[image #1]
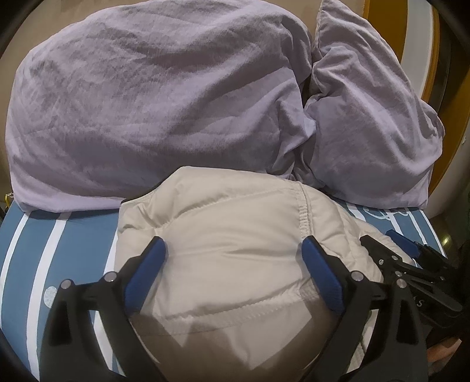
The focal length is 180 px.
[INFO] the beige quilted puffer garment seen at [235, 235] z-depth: 0.11m
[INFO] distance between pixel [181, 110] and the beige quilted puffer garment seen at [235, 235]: 0.14m
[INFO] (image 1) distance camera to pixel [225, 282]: 0.10m
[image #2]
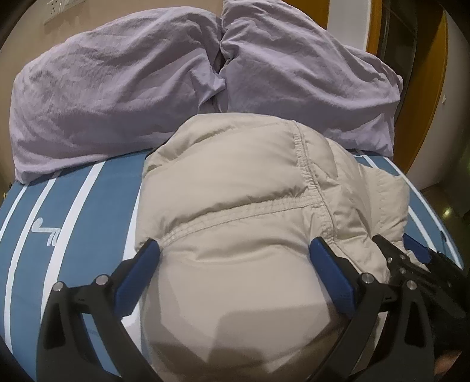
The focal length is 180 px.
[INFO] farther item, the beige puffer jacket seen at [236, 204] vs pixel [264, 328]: the beige puffer jacket seen at [236, 204]
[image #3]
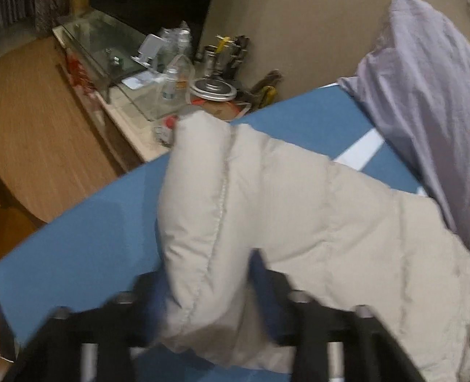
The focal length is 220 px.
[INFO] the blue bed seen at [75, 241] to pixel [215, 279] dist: 0.09m
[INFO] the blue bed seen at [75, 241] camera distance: 0.11m
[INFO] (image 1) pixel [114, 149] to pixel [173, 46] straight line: 0.13m
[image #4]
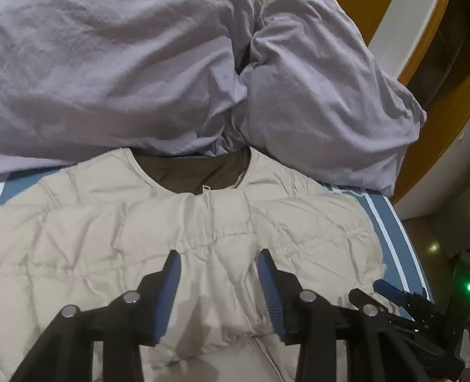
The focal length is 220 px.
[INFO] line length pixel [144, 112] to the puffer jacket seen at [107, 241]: 0.17m
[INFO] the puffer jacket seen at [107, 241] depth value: 0.19m
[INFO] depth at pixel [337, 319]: 0.06m
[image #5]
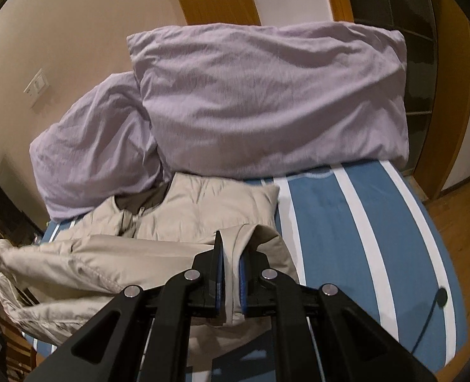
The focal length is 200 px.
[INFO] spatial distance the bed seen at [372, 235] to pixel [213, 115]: 0.37m
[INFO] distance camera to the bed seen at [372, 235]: 0.27m
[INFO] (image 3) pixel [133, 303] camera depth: 0.07m
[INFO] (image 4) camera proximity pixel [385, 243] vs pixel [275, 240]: pixel [275, 240]
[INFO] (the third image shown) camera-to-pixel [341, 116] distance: 0.29m
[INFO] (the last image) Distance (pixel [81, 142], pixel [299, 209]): 0.58m
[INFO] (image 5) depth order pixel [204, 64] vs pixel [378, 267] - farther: pixel [204, 64]
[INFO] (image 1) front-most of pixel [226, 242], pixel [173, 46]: pixel [226, 242]
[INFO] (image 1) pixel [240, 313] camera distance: 0.09m
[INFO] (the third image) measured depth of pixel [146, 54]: 0.52m
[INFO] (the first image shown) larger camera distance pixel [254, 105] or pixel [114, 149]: pixel [254, 105]
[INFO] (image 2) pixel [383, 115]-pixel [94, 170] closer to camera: pixel [94, 170]
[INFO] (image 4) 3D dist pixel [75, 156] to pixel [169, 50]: 0.20m
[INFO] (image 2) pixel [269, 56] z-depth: 0.28m
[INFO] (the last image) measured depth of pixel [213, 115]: 0.37m
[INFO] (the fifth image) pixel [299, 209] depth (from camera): 0.35m
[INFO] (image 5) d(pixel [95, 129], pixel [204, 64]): 0.33m
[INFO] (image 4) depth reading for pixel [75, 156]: 0.26m
